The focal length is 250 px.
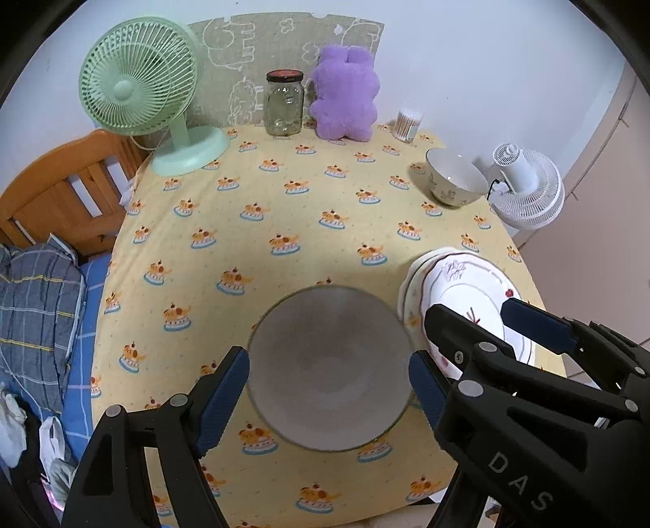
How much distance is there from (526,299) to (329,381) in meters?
0.375

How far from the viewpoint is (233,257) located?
11.90 inches

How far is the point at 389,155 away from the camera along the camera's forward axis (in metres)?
0.460

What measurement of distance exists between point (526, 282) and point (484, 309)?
0.176 meters

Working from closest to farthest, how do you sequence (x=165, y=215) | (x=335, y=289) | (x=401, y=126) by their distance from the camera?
(x=335, y=289) → (x=165, y=215) → (x=401, y=126)

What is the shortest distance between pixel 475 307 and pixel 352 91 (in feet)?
1.431

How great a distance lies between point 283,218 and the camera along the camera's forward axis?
13.43 inches

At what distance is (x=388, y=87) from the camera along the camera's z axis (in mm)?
449

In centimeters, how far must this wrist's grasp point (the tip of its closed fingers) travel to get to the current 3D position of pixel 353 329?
6.7

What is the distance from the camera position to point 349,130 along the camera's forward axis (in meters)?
0.441

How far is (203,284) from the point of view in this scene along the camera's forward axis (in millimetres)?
279

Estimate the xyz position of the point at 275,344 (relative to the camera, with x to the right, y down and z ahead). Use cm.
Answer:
(-3.9, 4.6, 18.2)

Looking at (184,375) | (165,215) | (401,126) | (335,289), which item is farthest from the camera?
(401,126)

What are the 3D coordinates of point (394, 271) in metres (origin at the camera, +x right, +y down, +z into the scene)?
(0.088, -0.016, 0.319)

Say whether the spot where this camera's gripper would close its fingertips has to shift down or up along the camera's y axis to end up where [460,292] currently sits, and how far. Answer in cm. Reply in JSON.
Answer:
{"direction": "up", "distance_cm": 2.3}

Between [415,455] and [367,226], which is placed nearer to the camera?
[415,455]

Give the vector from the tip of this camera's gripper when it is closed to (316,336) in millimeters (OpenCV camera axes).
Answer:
(-8, 7, 62)

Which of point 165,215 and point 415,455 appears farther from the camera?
point 165,215

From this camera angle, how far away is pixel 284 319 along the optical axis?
7.43 inches

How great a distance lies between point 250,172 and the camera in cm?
38.6

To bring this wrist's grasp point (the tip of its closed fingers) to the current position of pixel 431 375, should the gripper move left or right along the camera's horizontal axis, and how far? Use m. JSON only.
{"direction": "right", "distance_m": 0.039}

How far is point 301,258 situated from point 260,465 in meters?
0.246

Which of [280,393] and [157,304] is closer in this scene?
[280,393]

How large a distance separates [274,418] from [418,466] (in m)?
0.176

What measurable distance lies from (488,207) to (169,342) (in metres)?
0.600

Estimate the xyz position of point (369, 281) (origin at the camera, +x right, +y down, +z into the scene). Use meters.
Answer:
(0.052, -0.002, 0.307)

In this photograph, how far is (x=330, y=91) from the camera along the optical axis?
0.381 metres
